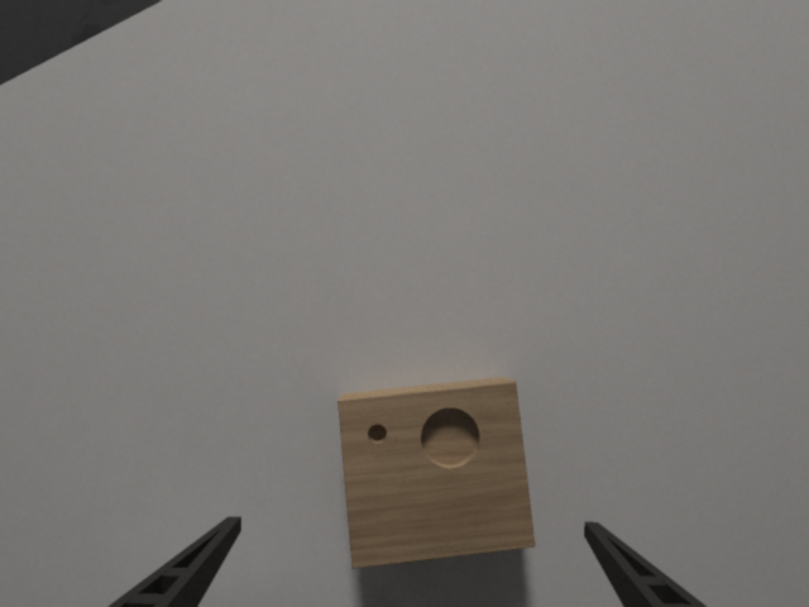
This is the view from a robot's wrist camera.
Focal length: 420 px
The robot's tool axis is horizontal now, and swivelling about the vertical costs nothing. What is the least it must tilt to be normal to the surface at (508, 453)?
about 90°
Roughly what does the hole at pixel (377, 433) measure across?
about 7 millimetres
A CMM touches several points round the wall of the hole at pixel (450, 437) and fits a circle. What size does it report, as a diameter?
about 21 millimetres
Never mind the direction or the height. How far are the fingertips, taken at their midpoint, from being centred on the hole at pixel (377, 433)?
about 22 millimetres
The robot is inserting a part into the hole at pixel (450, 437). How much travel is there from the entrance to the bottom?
about 4 millimetres
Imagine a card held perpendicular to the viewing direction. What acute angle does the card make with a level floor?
about 5°
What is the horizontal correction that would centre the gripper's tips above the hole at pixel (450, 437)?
about 23 millimetres
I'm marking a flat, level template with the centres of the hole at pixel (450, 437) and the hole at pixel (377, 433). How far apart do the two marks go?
about 26 millimetres
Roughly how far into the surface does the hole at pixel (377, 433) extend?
about 4 millimetres
